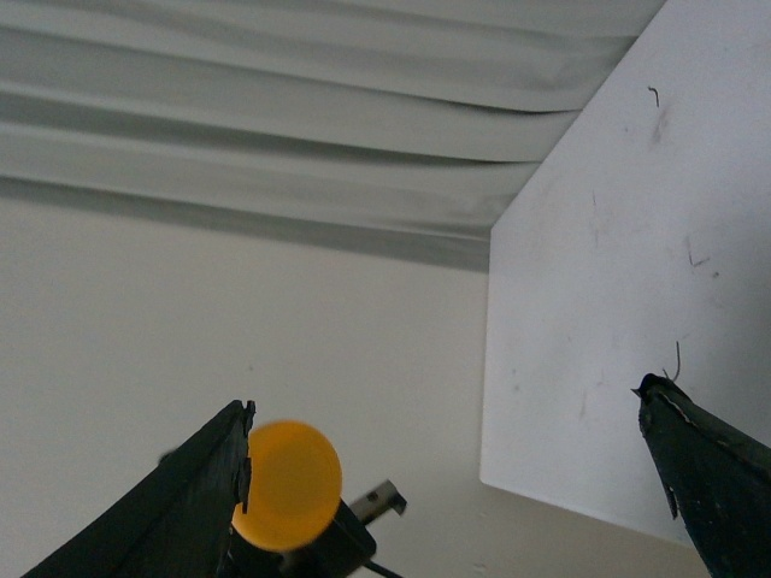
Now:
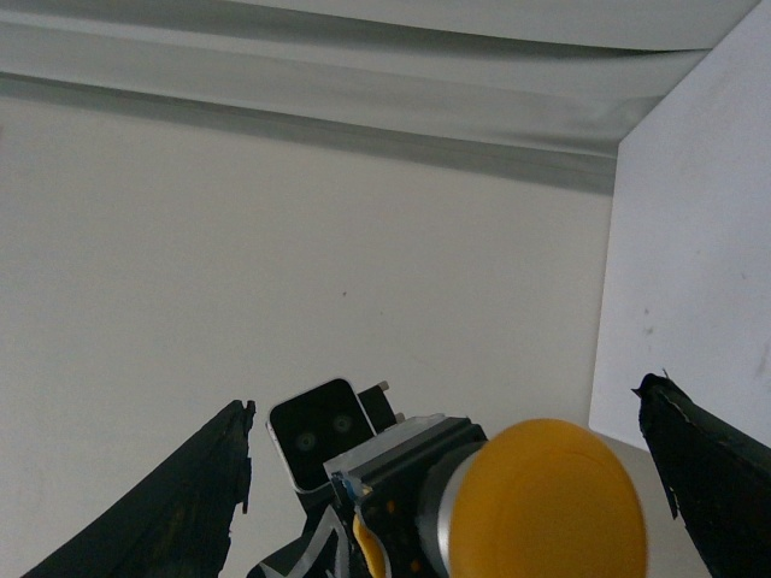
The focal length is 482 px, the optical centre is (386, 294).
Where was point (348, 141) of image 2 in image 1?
[257, 226]
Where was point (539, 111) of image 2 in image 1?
[420, 203]
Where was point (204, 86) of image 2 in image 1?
[120, 176]
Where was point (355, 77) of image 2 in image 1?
[261, 174]
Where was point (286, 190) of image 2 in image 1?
[197, 270]
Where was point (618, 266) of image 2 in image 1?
[495, 333]
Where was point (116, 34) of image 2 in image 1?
[35, 132]
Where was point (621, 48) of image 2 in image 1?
[475, 159]
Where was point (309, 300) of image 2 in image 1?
[218, 372]
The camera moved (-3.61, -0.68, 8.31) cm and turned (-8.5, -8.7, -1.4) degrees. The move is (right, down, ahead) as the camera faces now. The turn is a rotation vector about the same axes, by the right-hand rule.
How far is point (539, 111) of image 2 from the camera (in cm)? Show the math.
Same point in image 1: (420, 203)
Lens distortion: small
With the camera's turn undone = (420, 203) rotated by (8.5, 8.7, 1.4) degrees = (501, 125)
Parallax in x = 501 - 539 = -38 px
Pixels from centre = 501 - 386 = 115 px
Depth = (focal length × move right - pixels from centre × move ahead) / parallax = (482 × (-3.61) - 115 × 8.31) / (-38) = (-1740.02 - 955.65) / (-38) = -2695.67 / (-38) = 70.9 cm
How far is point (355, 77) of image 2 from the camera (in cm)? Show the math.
Same point in image 1: (261, 174)
Lens distortion: small
With the camera's turn undone = (261, 174) rotated by (8.5, 8.7, 1.4) degrees = (337, 97)
Parallax in y = 97 - 77 = 20 px
Pixels from centre = 97 - 294 = -197 px
Depth = (focal length × move down - pixels from centre × move ahead) / parallax = (482 × (-0.68) - (-197) × 8.31) / 20 = (-327.76 - (-1637.07)) / 20 = 1309.31 / 20 = 65.5 cm
